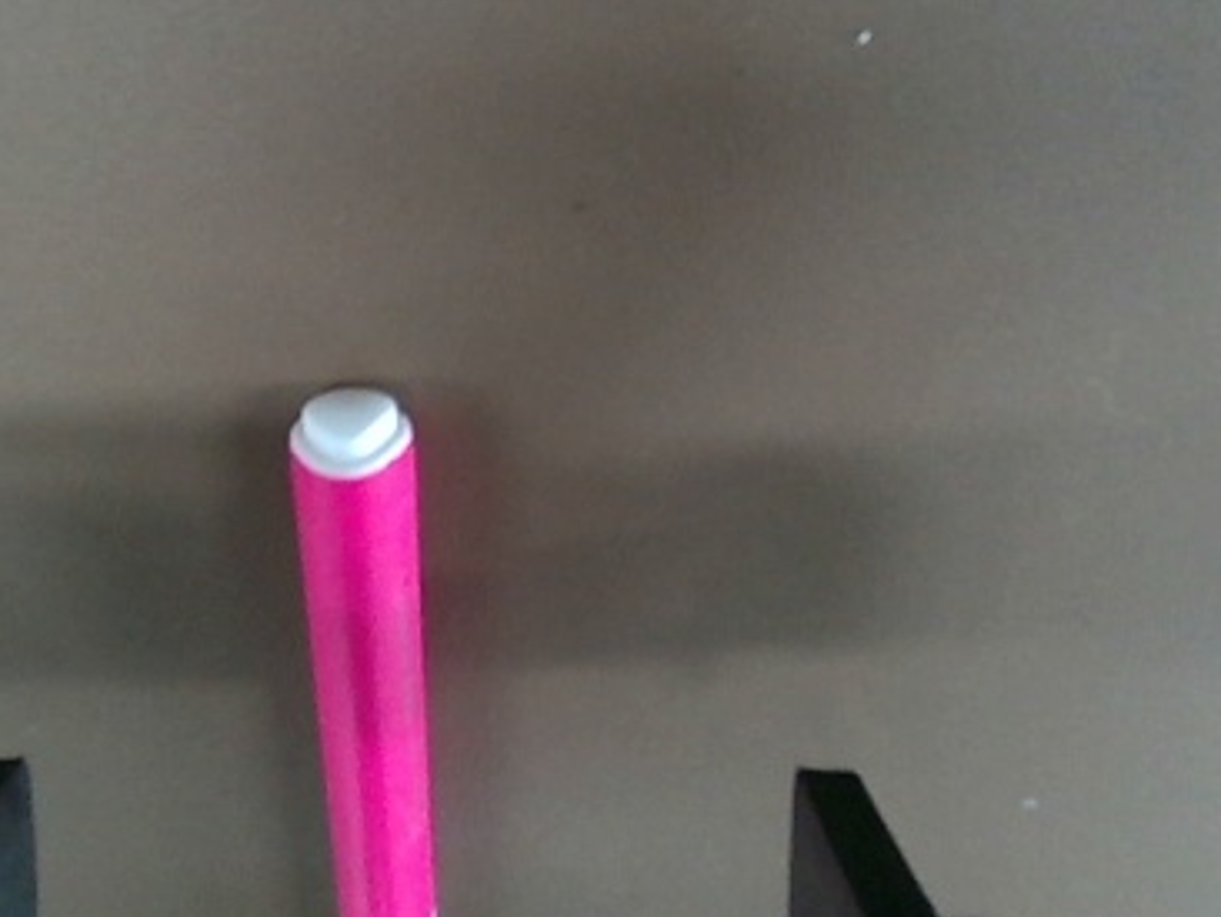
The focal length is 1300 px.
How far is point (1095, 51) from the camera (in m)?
0.152
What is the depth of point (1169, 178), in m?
0.159
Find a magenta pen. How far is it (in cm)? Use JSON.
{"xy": [355, 468], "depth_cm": 16.1}
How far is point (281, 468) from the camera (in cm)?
17.5
